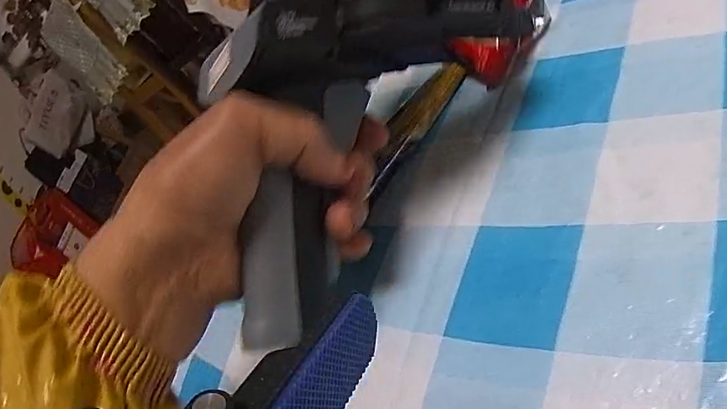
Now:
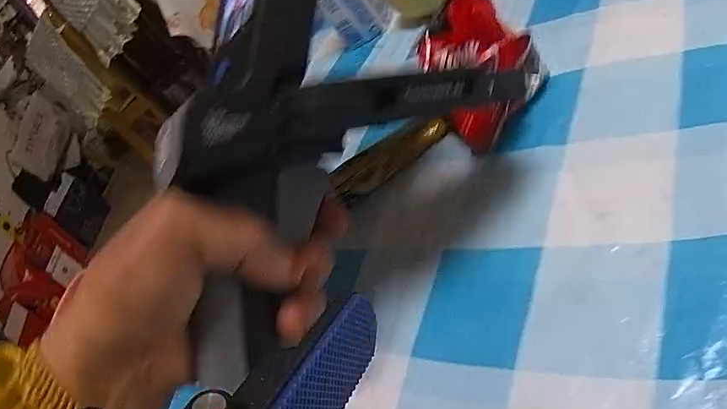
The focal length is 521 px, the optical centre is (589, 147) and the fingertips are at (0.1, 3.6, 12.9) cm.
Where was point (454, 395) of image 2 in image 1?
[490, 376]
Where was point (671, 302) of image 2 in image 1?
[718, 283]
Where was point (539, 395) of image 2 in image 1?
[580, 377]
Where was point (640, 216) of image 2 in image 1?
[685, 195]
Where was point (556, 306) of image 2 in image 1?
[598, 286]
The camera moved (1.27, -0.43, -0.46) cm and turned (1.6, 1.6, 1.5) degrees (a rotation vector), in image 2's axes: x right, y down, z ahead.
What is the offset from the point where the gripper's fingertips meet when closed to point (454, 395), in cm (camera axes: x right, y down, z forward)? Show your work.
Same point in image 1: (490, 376)
Lens distortion: too large to triangulate
Estimated depth ~ 19.0 cm
Right of the camera ~ -5.5 cm
Down from the camera ~ 10.1 cm
Offset = (right, down, depth) - fingertips = (-5.5, 10.1, 19.0) - (0.1, 3.6, 12.9) = (-5.6, 6.5, 6.1) cm
Would closing now pinch that exact spot? no
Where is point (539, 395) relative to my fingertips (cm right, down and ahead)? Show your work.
Same point in image 1: (580, 377)
Lens distortion: too large to triangulate
Estimated depth ~ 17.9 cm
Right of the camera ~ -1.9 cm
Down from the camera ~ 9.3 cm
Offset = (right, down, depth) - fingertips = (-1.9, 9.3, 17.9) - (0.1, 3.6, 12.9) = (-2.0, 5.7, 5.0) cm
Would closing now pinch that exact spot? no
